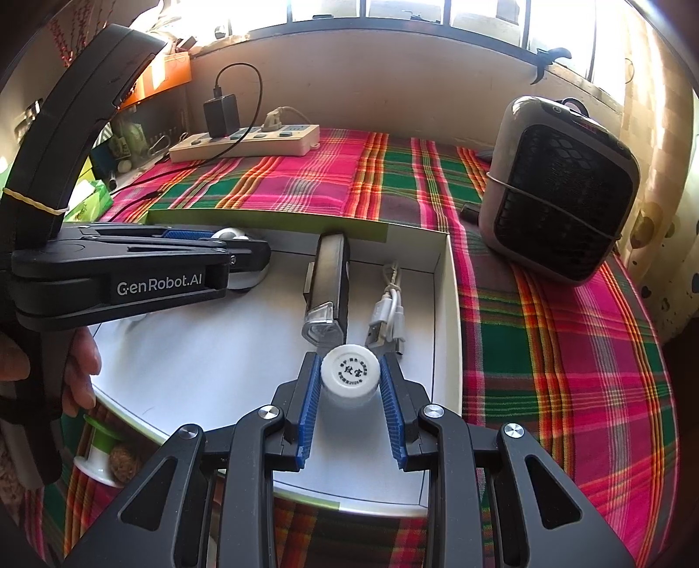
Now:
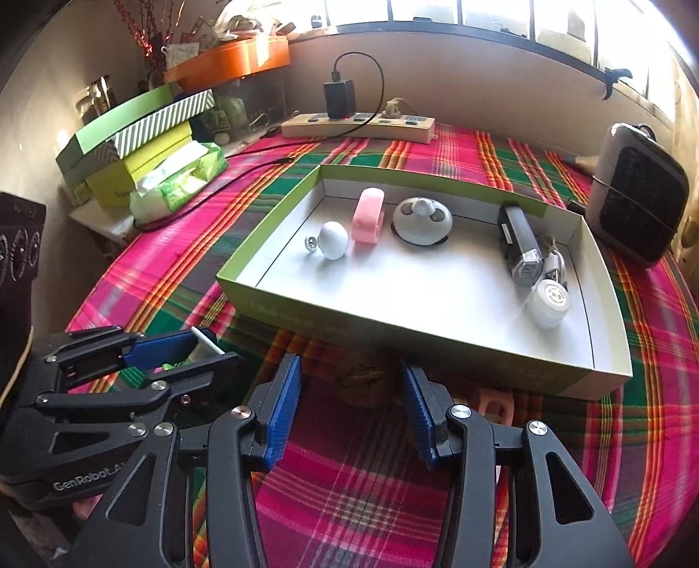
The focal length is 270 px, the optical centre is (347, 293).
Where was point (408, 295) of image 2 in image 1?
[185, 362]
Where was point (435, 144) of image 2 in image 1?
[312, 155]
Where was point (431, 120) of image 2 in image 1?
[313, 128]
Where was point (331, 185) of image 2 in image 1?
hidden
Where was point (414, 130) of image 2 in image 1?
[287, 143]
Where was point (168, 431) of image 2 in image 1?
on the gripper
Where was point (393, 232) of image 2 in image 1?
hidden
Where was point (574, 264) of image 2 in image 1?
[435, 302]
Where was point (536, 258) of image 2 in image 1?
[329, 316]
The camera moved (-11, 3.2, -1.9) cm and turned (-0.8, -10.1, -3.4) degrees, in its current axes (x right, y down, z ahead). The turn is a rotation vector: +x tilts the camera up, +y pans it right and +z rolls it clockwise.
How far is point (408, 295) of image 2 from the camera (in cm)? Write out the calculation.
In image 1: (185, 362)
Lens distortion: too large to triangulate
Estimated depth ~ 16.5 cm
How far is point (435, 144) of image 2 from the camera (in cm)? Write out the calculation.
In image 1: (312, 155)
Lens distortion: too large to triangulate
Estimated depth ~ 34.0 cm
